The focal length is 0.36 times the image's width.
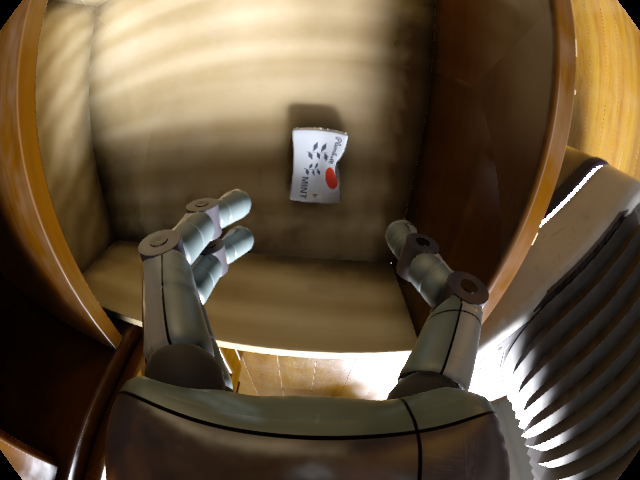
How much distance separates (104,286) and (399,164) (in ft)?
1.263

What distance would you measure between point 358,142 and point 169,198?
237 mm

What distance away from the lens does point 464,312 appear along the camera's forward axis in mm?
64

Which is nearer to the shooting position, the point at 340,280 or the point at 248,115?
the point at 248,115

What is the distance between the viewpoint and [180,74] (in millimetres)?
170

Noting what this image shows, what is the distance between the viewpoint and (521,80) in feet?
0.228

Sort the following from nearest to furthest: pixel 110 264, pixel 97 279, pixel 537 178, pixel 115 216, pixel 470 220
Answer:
pixel 537 178 → pixel 470 220 → pixel 97 279 → pixel 110 264 → pixel 115 216

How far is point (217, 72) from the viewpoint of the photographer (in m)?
0.174

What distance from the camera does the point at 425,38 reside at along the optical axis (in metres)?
0.151

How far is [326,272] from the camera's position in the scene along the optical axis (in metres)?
0.270

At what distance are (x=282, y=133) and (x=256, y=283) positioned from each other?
0.161 metres

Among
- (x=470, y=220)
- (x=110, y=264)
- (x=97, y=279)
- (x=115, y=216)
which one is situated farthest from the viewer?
(x=115, y=216)

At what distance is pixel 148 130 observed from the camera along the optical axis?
0.199m

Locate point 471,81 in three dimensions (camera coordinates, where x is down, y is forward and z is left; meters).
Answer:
(-0.117, 0.115, -0.112)

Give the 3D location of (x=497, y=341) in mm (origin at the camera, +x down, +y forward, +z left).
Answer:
(112, 184, -196)

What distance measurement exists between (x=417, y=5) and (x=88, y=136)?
439 mm

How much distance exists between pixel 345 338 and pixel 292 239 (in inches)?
5.33

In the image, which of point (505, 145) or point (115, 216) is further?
point (115, 216)

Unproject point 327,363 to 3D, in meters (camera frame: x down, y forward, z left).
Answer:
(0.391, 0.658, -0.024)

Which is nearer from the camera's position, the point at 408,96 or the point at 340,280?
the point at 408,96

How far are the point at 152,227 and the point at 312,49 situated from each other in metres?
0.303

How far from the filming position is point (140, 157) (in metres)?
0.216

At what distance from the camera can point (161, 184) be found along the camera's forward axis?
0.237m
